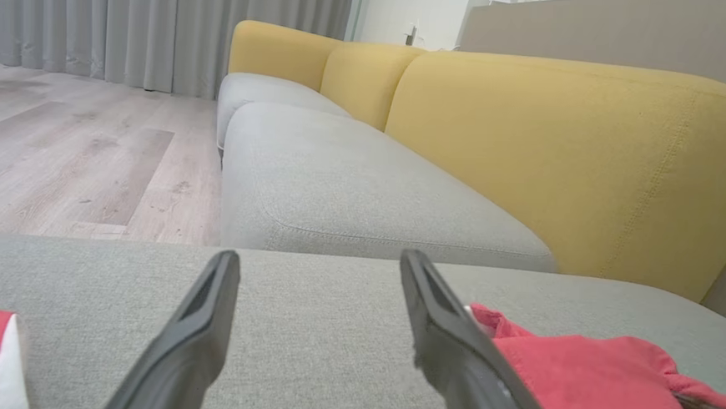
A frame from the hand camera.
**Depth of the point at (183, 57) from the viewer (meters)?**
About 3.173 meters from the camera.

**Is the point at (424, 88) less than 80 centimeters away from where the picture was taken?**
No

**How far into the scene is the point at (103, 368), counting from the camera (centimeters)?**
Maybe 20.1 centimeters.

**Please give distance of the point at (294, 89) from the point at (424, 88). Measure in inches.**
Around 34.9 inches, point to point.

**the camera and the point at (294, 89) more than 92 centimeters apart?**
Yes

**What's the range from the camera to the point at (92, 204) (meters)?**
The point at (92, 204) sits about 1.133 meters away.

